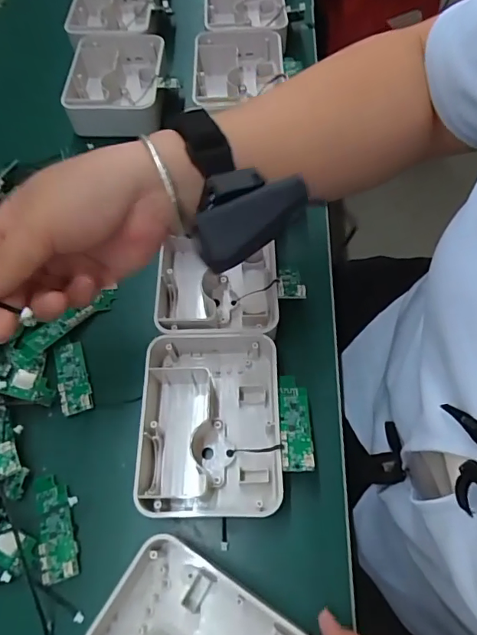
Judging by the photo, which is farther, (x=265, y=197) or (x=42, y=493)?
(x=42, y=493)

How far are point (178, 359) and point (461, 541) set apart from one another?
0.768 feet

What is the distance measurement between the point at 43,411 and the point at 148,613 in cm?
16.3

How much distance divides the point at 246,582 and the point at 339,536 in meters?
0.072

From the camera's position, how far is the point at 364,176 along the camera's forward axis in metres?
0.327

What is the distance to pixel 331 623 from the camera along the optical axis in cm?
29.2

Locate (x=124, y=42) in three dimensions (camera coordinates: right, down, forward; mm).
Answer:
(-132, -318, 517)

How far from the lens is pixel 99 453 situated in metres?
0.366

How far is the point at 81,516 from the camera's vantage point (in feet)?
1.141

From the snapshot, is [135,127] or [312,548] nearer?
[312,548]

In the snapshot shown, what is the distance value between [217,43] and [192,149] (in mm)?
322

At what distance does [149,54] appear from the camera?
535 millimetres

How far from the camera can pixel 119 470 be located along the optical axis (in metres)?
0.362

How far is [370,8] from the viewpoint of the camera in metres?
1.060

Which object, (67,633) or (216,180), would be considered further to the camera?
(67,633)

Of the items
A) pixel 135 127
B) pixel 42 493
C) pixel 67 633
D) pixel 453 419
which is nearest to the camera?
pixel 453 419

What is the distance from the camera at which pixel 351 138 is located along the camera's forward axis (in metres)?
0.305

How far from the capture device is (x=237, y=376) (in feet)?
1.247

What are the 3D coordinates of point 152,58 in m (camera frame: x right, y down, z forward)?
(-0.103, -0.312, 0.540)

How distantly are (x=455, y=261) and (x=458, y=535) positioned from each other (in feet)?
0.471

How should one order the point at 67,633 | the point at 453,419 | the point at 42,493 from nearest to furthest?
1. the point at 453,419
2. the point at 67,633
3. the point at 42,493

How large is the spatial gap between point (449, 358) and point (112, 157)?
219 millimetres

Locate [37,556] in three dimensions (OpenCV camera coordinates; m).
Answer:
(-0.139, 0.166, 0.332)
